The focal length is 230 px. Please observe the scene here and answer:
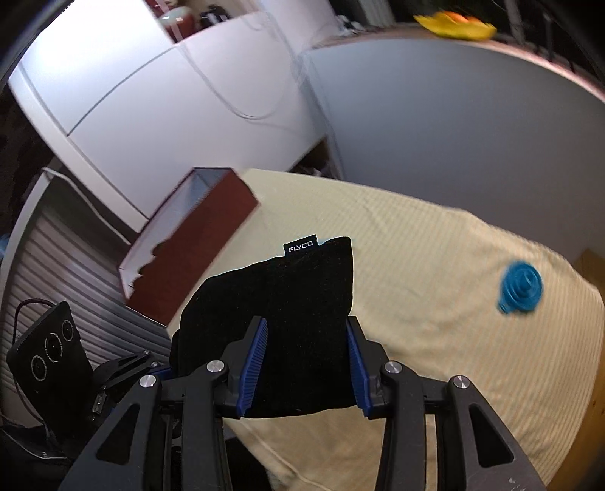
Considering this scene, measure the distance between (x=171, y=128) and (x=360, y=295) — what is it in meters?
0.509

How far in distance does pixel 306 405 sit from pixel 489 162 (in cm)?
65.2

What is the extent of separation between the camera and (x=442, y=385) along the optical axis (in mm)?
62

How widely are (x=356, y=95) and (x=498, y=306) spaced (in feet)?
2.067

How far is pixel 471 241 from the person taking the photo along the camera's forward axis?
9.21 inches

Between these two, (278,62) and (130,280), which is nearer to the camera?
(130,280)

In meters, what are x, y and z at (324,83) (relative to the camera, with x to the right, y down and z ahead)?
(0.064, -0.538, 0.548)

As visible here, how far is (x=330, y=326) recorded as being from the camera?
0.109 meters

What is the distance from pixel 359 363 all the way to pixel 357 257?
0.225 metres

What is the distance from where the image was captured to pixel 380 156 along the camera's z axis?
67.8 centimetres

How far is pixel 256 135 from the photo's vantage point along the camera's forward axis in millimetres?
559

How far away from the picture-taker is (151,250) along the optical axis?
1.514 ft

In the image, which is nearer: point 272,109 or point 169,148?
point 169,148

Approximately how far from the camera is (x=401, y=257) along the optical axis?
266mm

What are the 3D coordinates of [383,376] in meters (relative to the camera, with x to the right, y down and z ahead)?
(0.026, 0.037, 0.066)

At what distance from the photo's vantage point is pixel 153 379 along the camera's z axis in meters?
0.059

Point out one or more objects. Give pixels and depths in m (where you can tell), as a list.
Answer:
- dark red open box (193, 241): 0.364 m
- blue collapsible funnel (521, 287)

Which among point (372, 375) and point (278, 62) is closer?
point (372, 375)
